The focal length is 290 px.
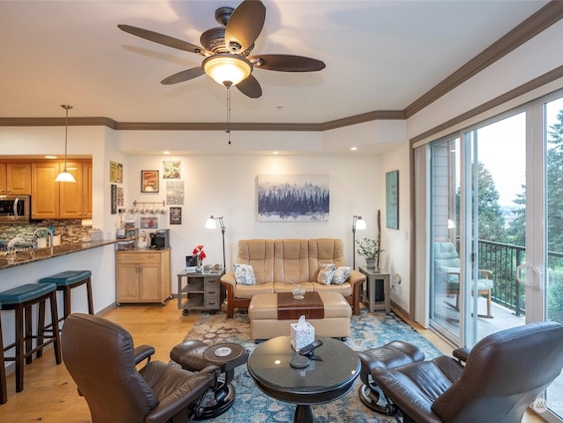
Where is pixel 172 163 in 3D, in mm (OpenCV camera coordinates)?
(-1905, -851, 5097)

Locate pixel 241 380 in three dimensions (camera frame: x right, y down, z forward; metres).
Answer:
(-0.36, 1.55, 2.64)

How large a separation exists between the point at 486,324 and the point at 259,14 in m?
3.32

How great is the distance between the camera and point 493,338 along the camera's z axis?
4.31 ft

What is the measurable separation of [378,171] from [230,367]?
4051 millimetres

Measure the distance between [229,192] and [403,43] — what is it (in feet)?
11.5

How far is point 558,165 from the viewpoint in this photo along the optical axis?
2.00m

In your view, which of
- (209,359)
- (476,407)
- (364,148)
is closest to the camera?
(476,407)

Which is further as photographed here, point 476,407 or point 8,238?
point 8,238

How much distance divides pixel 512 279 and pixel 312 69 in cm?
242

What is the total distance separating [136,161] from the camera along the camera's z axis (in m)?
5.08

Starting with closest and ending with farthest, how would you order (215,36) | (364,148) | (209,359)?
(215,36) → (209,359) → (364,148)

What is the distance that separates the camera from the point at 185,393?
1680 millimetres

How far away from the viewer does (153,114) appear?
167 inches

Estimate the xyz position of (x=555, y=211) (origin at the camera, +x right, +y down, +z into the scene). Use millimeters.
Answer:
(1967, -4, 2013)

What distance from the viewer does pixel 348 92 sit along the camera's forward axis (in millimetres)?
3373

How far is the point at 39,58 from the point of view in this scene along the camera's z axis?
8.69ft

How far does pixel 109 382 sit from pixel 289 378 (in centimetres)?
105

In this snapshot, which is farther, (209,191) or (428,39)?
(209,191)

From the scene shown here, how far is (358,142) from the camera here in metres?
4.29

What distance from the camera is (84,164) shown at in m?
4.98

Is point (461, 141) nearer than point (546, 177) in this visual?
No

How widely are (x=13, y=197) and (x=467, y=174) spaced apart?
674 centimetres
